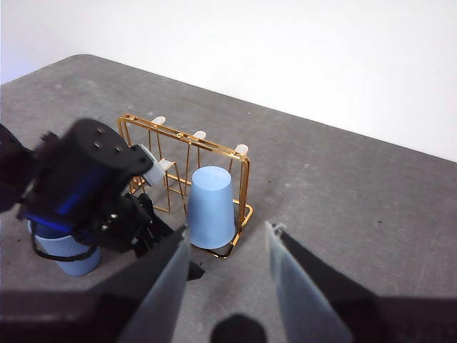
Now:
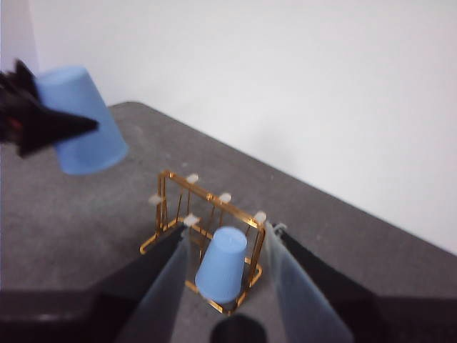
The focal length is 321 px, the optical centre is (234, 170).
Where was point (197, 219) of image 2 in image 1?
[172, 163]
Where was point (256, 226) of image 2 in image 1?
[239, 157]
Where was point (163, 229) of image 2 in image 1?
[137, 183]
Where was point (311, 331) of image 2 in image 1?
on the gripper
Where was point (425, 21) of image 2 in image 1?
out of view
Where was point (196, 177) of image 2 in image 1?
[162, 119]
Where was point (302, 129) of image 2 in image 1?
[273, 53]
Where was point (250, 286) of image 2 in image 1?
[243, 224]
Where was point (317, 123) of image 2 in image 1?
[288, 43]
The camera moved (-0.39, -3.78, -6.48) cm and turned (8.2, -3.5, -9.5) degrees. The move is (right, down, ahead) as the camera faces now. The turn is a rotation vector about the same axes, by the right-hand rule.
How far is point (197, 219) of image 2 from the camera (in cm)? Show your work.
Match in image 1: (172, 163)
Lens distortion: small
Without the rotation = (172, 163) rotated by (-8.2, 3.5, 9.5) degrees = (190, 200)
Parallax in y = 200 - 219 = -19 px
Pixels from centre = 200 - 170 = 30 px
Depth = (focal length * move down - pixels from centre * move ahead) / parallax = (321 * (-3.78) - 30 * (-6.48)) / (-19) = (-1213.38 - (-194.4)) / (-19) = -1018.98 / (-19) = 53.6 cm
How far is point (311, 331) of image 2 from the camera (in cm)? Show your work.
Match in image 1: it moves with the camera, so can't triangulate
Depth by eye ~ 8.7 cm
